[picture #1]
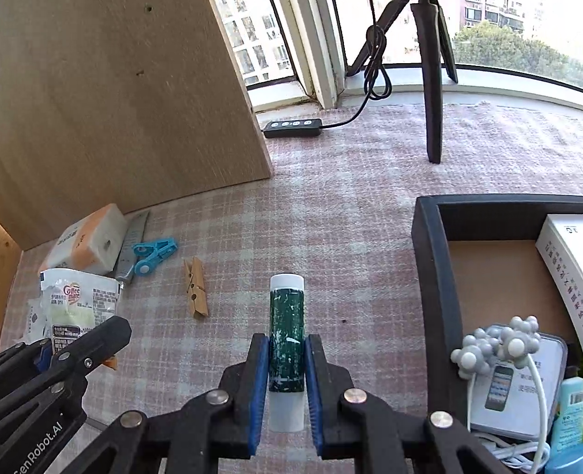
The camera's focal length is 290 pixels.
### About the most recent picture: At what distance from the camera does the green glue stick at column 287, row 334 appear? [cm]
11.3 cm

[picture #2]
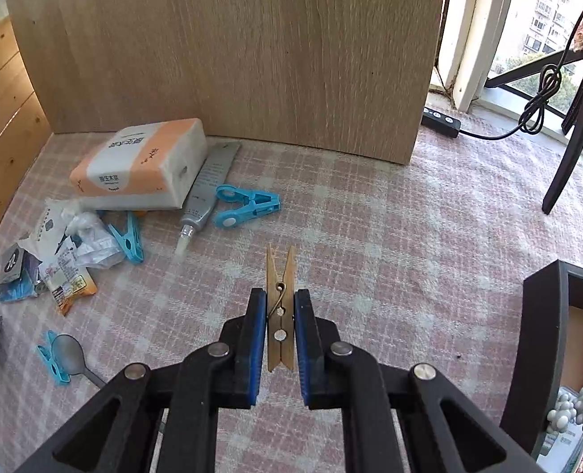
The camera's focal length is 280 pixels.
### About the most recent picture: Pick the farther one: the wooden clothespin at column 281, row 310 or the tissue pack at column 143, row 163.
the tissue pack

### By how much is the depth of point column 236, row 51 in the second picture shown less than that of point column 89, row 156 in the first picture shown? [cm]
8.4 cm

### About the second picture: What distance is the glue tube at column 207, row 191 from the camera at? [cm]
22.0 cm

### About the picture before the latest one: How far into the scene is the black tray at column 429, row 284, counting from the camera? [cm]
17.1 cm

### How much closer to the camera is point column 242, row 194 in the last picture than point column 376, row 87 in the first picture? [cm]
11.3 cm

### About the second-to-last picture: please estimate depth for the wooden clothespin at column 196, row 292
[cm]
22.8 cm

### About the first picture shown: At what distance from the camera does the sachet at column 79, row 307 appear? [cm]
12.7 cm

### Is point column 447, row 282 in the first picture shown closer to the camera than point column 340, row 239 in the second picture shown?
yes

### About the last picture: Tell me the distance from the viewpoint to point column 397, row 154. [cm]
21.8 cm

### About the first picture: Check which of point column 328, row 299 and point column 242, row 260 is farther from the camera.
point column 242, row 260

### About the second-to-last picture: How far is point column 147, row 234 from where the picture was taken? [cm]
29.9 cm

